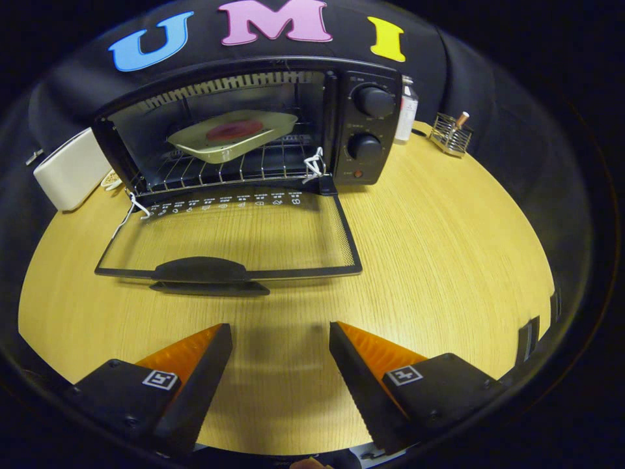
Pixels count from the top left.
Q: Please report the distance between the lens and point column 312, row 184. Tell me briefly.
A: That's 25.9 centimeters.
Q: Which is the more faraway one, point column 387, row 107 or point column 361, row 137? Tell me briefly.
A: Probably point column 361, row 137.
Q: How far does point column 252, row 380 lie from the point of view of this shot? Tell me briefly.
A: About 13.1 centimeters.
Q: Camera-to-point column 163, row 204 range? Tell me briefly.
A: That's 24.1 centimeters.
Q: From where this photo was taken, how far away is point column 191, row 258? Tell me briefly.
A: Roughly 15.0 centimeters from the viewpoint.
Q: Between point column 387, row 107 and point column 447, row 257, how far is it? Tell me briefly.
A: 20.3 centimeters or so.
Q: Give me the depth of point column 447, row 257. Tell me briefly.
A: Around 22.7 centimeters.
